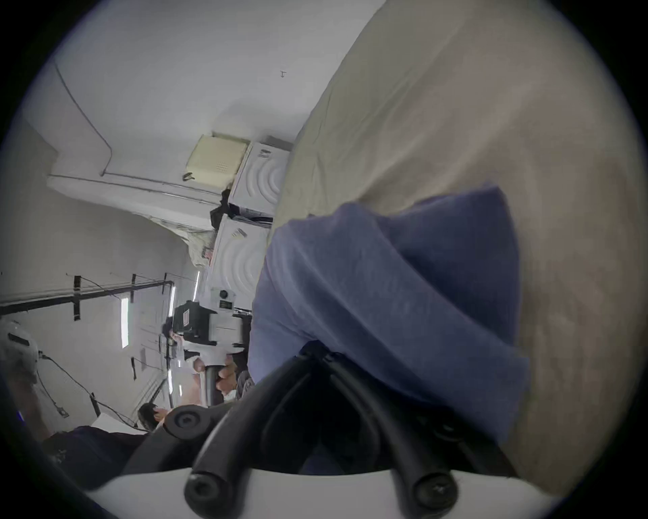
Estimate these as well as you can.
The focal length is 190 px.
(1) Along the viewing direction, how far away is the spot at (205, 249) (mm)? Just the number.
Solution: 1213
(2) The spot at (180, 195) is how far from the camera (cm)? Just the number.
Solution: 173.8
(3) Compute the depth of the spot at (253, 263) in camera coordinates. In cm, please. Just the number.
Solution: 119.7
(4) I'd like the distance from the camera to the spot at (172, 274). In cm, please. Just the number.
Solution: 519.1
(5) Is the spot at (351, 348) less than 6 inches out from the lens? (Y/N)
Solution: Y
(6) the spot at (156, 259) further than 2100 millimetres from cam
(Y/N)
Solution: Y
